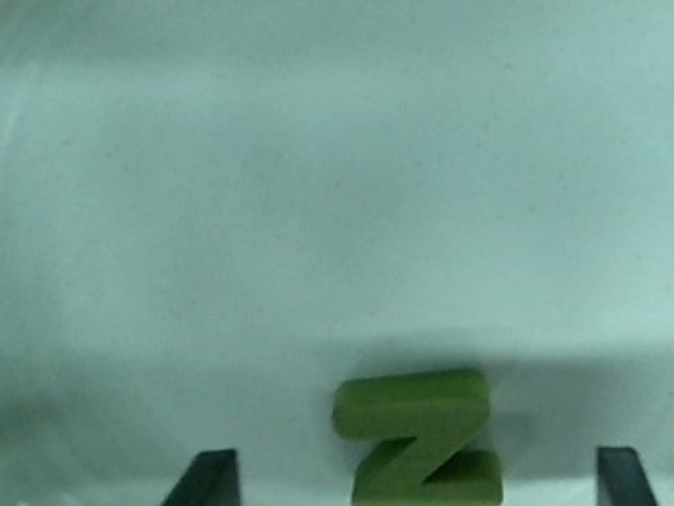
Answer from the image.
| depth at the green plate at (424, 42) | 6 in |
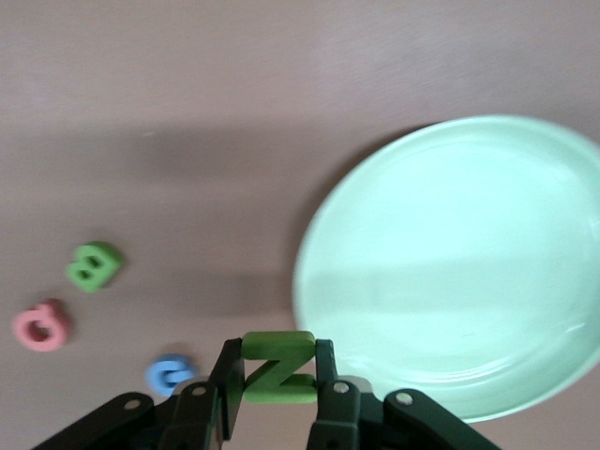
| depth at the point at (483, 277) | 9 in |
